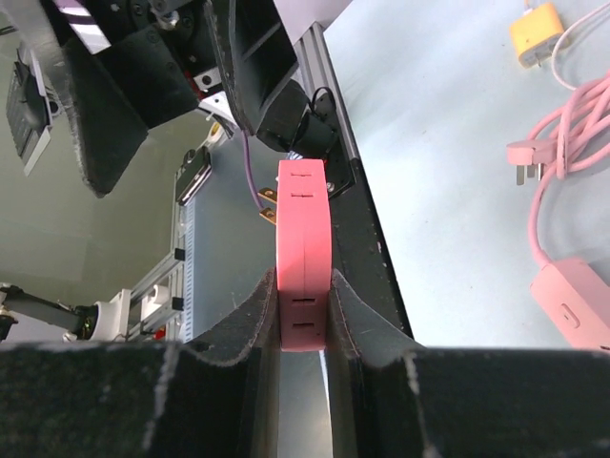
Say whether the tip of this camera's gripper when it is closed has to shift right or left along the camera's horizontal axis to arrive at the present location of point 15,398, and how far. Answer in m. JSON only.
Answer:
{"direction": "left", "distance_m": 0.024}

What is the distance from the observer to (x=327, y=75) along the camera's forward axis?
0.652 m

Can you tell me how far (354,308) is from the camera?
3.85 inches

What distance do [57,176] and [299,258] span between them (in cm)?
191.6

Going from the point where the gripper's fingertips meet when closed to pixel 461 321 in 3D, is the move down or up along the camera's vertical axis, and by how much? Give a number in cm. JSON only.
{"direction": "down", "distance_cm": 7.1}

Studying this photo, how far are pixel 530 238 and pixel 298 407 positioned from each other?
35.2cm

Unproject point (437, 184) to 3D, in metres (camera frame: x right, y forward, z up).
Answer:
(0.148, 0.431, 0.054)

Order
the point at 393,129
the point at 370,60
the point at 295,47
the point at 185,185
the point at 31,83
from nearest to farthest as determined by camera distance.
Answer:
1. the point at 393,129
2. the point at 370,60
3. the point at 31,83
4. the point at 295,47
5. the point at 185,185

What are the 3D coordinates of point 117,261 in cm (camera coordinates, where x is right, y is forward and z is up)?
(-95.8, 185.2, -15.2)

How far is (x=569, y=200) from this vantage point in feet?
1.068

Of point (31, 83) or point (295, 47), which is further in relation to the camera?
point (295, 47)

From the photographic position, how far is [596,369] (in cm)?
3.3

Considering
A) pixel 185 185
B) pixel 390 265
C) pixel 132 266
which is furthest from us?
pixel 132 266

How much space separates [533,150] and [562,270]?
0.102 m

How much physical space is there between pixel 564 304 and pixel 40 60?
1.222ft

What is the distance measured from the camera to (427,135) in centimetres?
46.0

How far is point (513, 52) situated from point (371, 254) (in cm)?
27.7

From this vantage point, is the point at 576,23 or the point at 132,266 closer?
the point at 576,23

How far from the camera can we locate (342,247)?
508 millimetres

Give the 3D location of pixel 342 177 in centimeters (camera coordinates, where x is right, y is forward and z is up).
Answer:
(4.8, 54.0, 7.7)

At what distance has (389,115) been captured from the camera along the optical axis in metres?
0.520

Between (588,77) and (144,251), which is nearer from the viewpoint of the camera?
(588,77)

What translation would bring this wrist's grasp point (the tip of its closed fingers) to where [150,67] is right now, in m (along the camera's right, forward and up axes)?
(-0.094, 0.071, 0.115)

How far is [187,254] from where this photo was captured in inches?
34.60

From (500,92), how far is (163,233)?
1.899 meters

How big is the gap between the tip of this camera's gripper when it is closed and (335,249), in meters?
0.368

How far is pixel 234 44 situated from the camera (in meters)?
0.166
